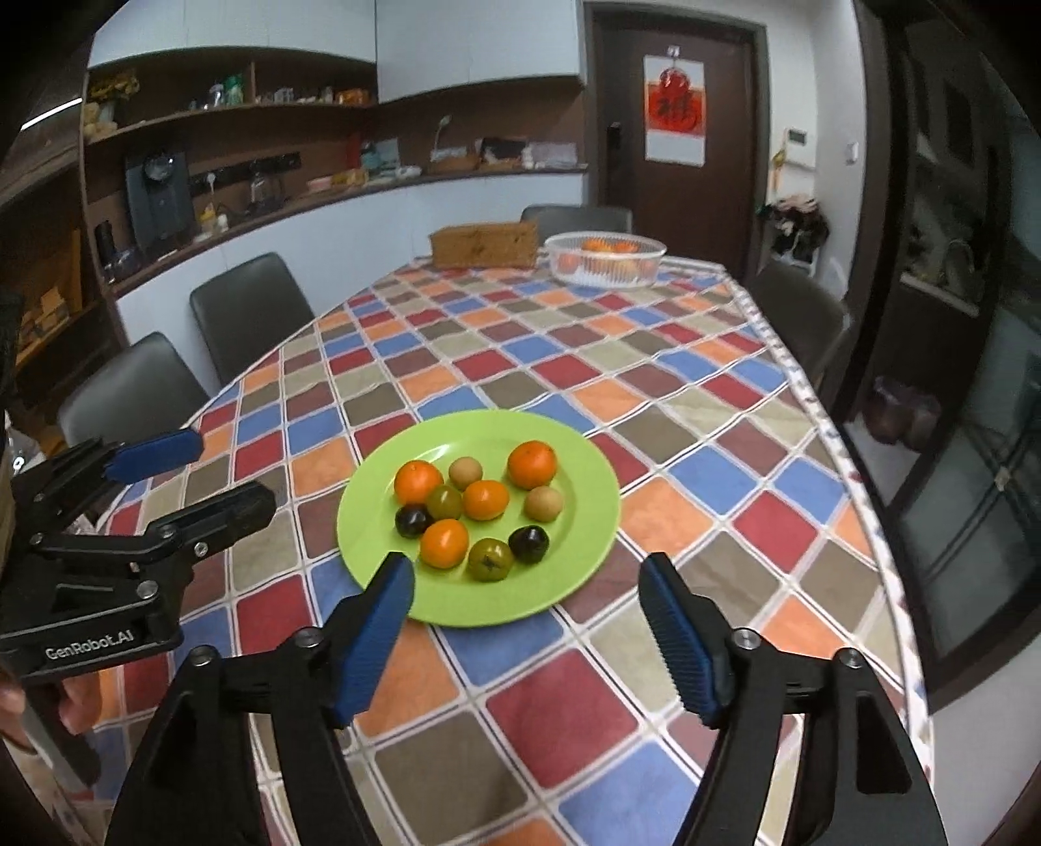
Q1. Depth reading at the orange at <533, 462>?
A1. 12.1 in

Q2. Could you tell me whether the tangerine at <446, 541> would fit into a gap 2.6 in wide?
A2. yes

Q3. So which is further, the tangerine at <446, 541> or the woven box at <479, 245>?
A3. the woven box

